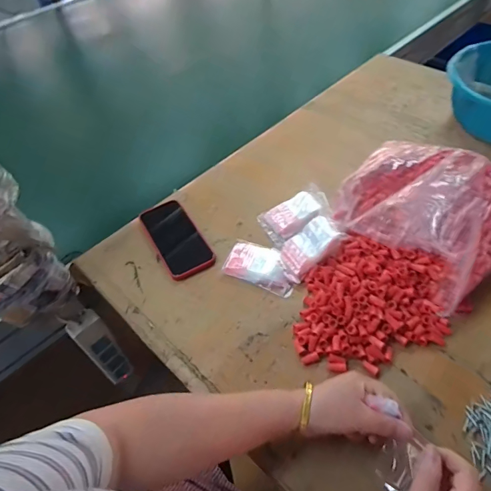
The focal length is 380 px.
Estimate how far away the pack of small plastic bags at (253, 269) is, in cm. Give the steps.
Opposite edges: (224, 261), (293, 289)
Actual size across the view ≈ 11.9 cm
Size in pixels = √((293 − 224)² + (289 − 261)²) = 74 px
Depth = focal length × actual size ÷ size in pixels = 380 × 11.9 ÷ 74 = 61.1 cm
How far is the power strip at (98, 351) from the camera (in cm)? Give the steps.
Opposite edges: (72, 321), (121, 382)
Actual size across the view ≈ 15.5 cm
Size in pixels = √((121 − 72)² + (382 − 321)²) = 78 px
Depth = focal length × actual size ÷ size in pixels = 380 × 15.5 ÷ 78 = 75.5 cm
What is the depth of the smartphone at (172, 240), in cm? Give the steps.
Opposite edges: (157, 205), (198, 273)
Actual size across the view ≈ 14.0 cm
Size in pixels = √((198 − 157)² + (273 − 205)²) = 79 px
Depth = focal length × actual size ÷ size in pixels = 380 × 14.0 ÷ 79 = 67.3 cm
